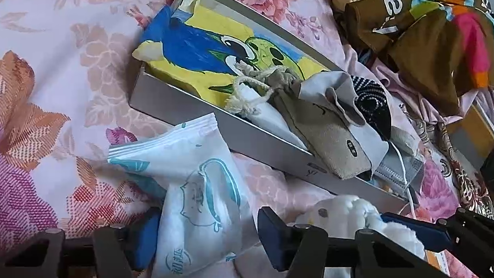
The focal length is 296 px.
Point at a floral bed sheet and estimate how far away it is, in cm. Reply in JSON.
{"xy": [10, 10], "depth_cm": 13.8}
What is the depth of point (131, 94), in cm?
21.2
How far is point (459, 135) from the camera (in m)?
0.503
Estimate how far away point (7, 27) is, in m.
0.132
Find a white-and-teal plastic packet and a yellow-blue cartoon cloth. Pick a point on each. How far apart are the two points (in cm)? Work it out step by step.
White-and-teal plastic packet: at (199, 199), depth ≈ 13.7 cm
Yellow-blue cartoon cloth: at (207, 45), depth ≈ 33.4 cm
Offset across the image ≈ 14.1 cm
Depth offset = 33.4 − 13.7 = 19.7 cm
Straight-line distance = √(offset across the image² + depth offset²) = √(14.1² + 19.7²) = 24.2 cm
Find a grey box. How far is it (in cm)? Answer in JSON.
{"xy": [264, 150], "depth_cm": 23.9}
